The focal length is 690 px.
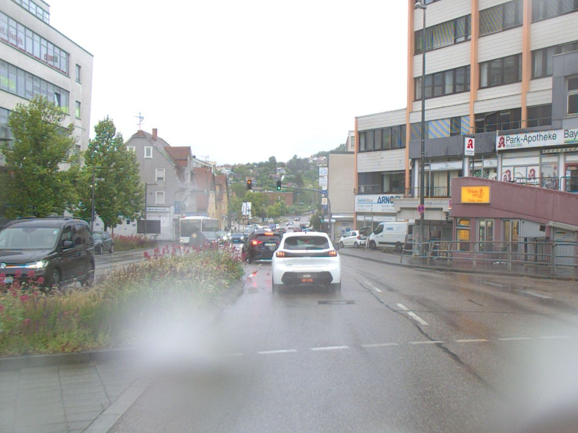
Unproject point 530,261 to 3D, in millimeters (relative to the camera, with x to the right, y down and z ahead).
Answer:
(9658, 1721, 26837)

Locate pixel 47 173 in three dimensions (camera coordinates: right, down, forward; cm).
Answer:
(-1767, -303, 5188)

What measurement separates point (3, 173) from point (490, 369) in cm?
5716

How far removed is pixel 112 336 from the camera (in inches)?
331

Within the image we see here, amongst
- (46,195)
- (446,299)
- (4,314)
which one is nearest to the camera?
(4,314)

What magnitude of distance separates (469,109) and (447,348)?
1781 inches

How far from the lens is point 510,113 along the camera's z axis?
4829cm

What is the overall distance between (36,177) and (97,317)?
154 ft

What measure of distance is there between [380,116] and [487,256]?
111 ft

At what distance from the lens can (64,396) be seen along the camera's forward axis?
8064 mm

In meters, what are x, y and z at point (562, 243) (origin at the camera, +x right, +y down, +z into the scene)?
(8.62, 0.82, 21.15)

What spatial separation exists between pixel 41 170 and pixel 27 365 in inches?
1843

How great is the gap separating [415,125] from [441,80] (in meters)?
5.22

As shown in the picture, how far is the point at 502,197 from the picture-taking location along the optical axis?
2798 centimetres

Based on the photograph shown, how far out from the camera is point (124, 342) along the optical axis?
8.39 meters

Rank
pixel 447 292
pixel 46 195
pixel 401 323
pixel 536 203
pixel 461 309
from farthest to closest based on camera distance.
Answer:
pixel 46 195 > pixel 536 203 > pixel 447 292 > pixel 461 309 > pixel 401 323

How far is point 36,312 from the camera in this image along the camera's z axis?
8348 millimetres

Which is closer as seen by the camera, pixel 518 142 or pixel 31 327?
pixel 31 327

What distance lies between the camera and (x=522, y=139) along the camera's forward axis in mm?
39651

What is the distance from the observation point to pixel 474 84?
51.1 meters

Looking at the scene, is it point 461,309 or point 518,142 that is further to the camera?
point 518,142

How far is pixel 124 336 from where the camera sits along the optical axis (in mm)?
8493

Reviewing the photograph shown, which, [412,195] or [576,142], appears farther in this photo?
[412,195]
